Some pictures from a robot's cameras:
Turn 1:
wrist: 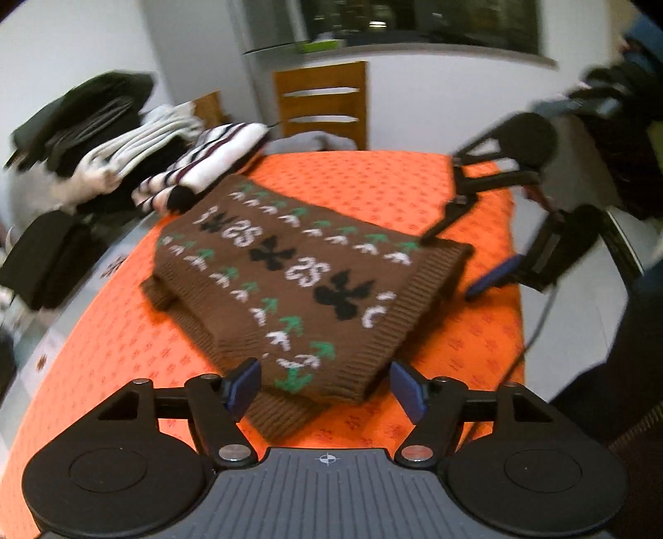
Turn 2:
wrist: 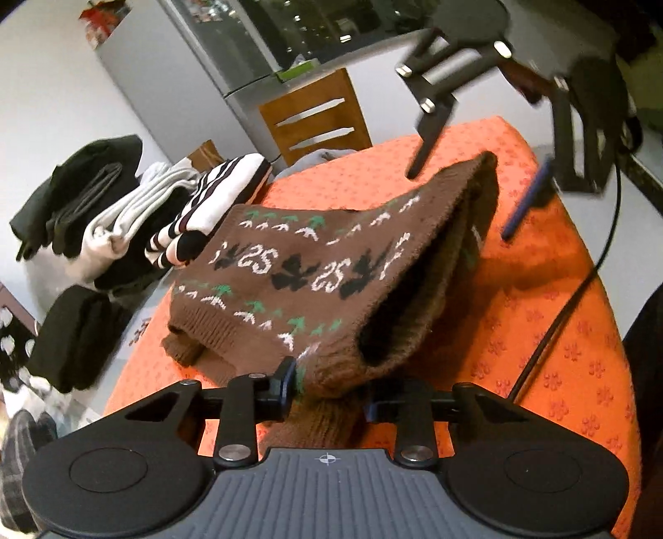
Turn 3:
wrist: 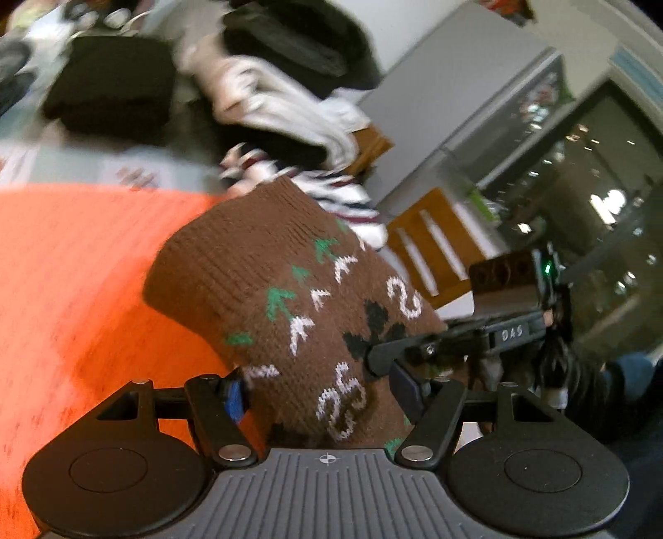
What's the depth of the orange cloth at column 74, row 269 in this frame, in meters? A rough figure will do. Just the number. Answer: 0.20
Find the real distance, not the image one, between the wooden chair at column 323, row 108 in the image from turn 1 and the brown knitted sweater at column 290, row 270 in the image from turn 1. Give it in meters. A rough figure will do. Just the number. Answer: 1.00
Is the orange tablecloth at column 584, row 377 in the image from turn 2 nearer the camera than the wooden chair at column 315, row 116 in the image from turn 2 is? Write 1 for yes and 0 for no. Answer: 1
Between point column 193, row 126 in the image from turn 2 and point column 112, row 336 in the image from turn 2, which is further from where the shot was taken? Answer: point column 193, row 126 in the image from turn 2
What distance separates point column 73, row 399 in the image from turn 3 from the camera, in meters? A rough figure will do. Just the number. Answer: 0.15
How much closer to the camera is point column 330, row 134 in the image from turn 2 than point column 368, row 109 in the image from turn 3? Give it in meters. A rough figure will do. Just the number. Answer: 0.26
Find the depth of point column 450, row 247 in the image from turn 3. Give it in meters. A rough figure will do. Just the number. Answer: 1.01
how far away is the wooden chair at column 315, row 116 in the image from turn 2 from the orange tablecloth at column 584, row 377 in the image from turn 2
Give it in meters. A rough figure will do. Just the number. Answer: 1.13
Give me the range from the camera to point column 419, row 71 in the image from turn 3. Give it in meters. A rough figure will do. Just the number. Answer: 1.11
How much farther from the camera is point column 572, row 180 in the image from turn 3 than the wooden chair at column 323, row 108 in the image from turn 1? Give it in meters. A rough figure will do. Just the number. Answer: 0.25
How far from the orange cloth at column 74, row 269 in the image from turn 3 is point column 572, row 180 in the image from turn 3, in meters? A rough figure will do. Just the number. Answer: 2.03
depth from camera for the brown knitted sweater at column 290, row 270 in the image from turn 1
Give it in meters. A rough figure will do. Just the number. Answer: 0.27
